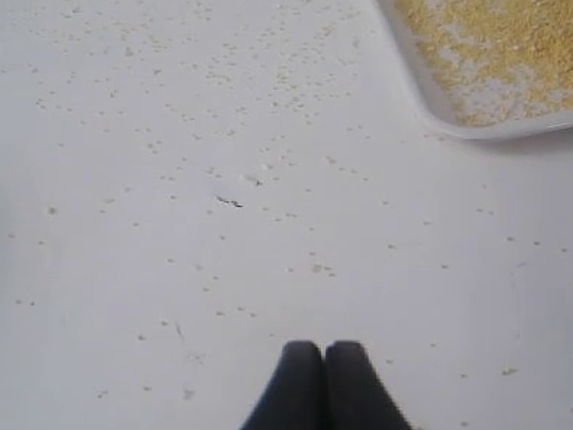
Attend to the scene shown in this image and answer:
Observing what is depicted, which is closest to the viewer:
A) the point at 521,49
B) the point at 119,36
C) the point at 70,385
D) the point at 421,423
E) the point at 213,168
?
the point at 421,423

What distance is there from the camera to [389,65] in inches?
14.62

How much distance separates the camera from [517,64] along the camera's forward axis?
1.160ft

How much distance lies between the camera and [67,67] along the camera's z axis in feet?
1.343

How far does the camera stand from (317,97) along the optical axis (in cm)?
36.1

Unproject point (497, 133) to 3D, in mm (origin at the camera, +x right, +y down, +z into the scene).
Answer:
(93, -36, 310)

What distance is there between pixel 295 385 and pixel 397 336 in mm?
168

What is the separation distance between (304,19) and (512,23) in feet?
0.384

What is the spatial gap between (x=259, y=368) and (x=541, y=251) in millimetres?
119

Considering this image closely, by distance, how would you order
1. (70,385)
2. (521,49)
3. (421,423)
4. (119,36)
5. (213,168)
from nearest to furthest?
(421,423) → (70,385) → (213,168) → (521,49) → (119,36)

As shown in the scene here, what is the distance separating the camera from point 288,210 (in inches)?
12.21

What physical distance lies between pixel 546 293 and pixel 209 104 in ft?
0.632

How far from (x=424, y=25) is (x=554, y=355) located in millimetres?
208

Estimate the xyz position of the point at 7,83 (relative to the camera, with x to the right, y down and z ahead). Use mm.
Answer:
(-155, -74, 405)

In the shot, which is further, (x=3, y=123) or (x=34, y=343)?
(x=3, y=123)

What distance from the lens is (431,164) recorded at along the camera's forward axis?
1.046ft

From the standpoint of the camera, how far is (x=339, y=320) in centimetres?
26.8

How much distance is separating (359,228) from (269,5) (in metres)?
0.189

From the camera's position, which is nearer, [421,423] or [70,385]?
[421,423]

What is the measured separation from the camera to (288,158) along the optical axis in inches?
13.11

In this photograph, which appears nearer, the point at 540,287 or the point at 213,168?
the point at 540,287

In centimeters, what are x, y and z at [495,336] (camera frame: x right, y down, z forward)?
(7.5, 4.4, 25.5)

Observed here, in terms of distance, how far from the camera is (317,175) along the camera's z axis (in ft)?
1.060
